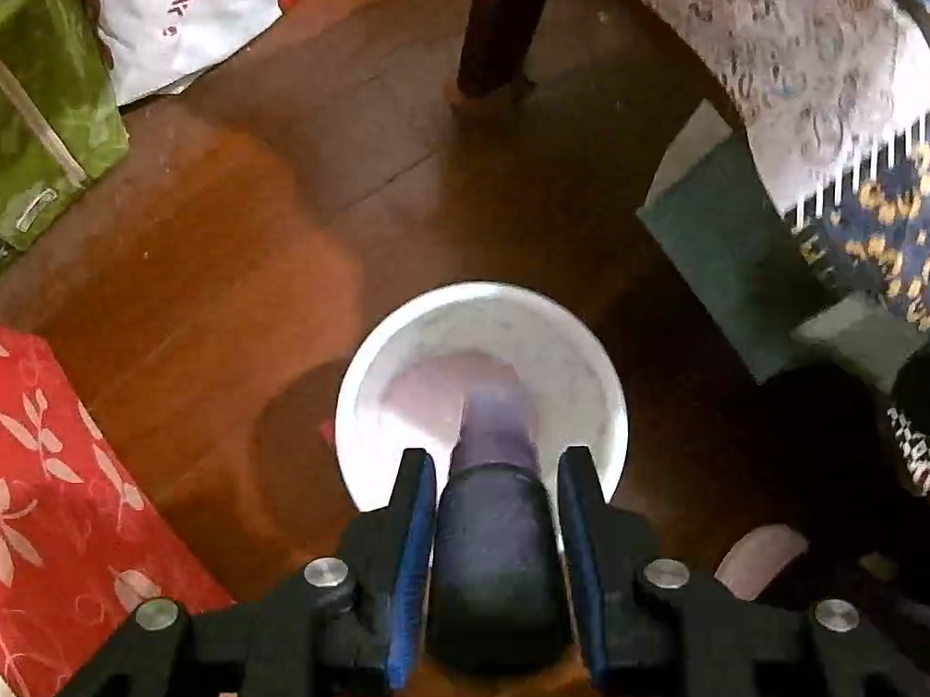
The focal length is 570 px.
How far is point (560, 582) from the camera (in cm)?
9.1
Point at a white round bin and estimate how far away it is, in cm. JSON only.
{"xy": [369, 376], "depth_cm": 37.1}
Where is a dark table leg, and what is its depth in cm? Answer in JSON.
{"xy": [499, 6], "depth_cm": 45.2}
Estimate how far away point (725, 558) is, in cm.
55.5
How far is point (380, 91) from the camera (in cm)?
59.8
